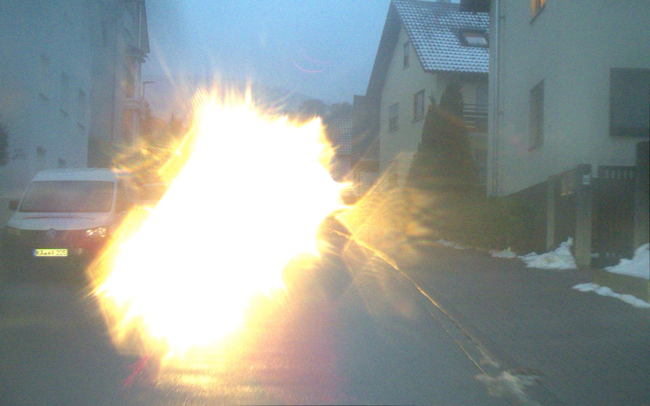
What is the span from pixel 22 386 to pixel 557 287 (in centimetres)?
907

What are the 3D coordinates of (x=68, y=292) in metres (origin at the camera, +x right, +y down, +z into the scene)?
(-3.85, 1.41, 17.61)

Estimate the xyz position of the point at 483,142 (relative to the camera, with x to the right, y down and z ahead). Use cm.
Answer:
(709, -246, 5114)

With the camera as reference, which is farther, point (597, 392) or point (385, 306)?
point (385, 306)

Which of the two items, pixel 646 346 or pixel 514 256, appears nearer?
pixel 646 346

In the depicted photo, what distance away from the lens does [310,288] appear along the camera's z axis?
55.3ft

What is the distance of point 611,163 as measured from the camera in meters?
21.8

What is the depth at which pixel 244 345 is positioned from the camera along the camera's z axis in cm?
1121

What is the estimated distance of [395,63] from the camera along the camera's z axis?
5915cm

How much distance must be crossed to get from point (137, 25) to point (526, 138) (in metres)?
39.4

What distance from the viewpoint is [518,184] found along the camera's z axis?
27.9m

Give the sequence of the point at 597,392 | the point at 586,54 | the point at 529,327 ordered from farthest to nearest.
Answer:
the point at 586,54, the point at 529,327, the point at 597,392

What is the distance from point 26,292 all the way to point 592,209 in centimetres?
904

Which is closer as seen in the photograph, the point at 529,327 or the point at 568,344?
the point at 568,344

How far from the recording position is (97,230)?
1804 cm

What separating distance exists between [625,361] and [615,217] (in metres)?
9.40

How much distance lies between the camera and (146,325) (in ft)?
41.1

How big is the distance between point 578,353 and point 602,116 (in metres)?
12.3

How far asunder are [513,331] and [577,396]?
3297 millimetres

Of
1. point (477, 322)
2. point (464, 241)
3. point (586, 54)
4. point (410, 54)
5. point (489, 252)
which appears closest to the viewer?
point (477, 322)

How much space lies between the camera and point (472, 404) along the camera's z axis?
26.7ft

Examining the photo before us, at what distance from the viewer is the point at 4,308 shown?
1438 centimetres

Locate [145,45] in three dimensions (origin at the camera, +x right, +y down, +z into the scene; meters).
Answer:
(-9.95, -8.56, 65.00)
